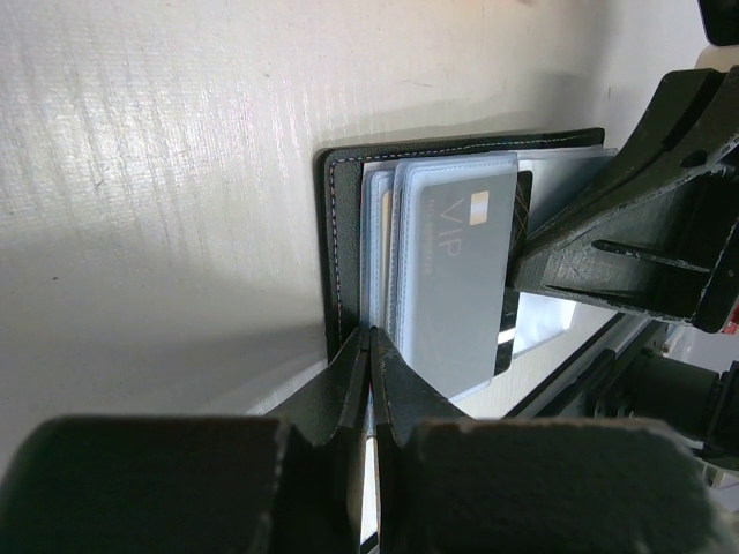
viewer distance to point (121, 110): 8.9 cm
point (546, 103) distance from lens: 20.3 cm
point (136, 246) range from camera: 9.6 cm
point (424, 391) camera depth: 9.0 cm
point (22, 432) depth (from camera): 8.9 cm
